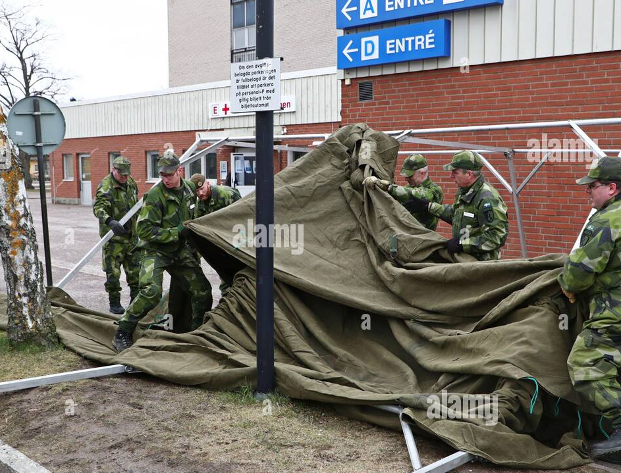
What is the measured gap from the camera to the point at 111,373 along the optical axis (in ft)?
19.7

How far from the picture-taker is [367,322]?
19.1ft

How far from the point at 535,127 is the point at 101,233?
5662 millimetres

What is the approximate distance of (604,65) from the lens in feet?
33.0

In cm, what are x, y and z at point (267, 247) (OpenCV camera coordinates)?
(-31, 8, 535)

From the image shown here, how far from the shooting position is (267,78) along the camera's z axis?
5.18 meters

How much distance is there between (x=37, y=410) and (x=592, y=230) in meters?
3.89

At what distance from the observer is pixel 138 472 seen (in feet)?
13.6

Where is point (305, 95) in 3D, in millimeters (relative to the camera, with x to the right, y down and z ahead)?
(-141, -4027, 21483)

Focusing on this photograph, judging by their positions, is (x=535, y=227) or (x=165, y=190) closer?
(x=165, y=190)

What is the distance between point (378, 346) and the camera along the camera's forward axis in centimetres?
569

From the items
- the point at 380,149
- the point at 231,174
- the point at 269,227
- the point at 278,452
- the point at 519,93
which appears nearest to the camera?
the point at 278,452

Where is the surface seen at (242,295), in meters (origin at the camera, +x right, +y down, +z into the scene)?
(-0.57, 0.49, 6.18)

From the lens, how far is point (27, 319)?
22.0 feet

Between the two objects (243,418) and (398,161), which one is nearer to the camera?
(243,418)

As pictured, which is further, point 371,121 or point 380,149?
point 371,121

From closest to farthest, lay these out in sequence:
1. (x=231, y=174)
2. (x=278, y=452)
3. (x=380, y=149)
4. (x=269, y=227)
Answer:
(x=278, y=452), (x=269, y=227), (x=380, y=149), (x=231, y=174)

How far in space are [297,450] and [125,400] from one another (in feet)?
5.18

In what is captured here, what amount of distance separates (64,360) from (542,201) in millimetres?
7290

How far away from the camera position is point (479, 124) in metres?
11.2

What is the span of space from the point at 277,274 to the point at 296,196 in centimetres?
85

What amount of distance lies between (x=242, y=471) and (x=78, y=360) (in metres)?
2.85

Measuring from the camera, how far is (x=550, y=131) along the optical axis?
1114 centimetres
